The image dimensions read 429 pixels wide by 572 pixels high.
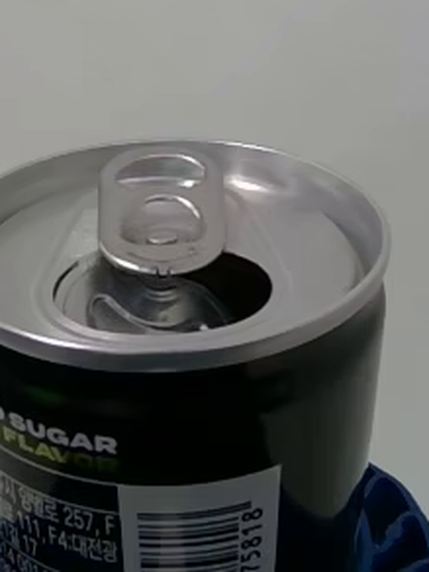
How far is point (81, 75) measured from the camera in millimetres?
358

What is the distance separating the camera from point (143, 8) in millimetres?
319

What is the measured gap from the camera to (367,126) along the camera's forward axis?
28.0cm

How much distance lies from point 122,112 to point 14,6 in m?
0.085

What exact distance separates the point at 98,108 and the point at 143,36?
0.162 ft

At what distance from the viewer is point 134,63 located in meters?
0.334

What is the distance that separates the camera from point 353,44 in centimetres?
27.0

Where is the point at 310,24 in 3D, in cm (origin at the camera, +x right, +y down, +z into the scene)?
(3.5, -9.5, 27.6)

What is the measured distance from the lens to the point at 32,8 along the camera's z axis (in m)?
0.363

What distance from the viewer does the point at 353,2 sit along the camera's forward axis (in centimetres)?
26.3

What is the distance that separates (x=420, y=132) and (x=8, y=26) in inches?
8.78

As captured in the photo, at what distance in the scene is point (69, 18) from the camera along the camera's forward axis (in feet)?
1.146

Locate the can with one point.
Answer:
[163, 420]

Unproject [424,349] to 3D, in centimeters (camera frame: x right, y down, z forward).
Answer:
(8.1, 2.4, 30.5)
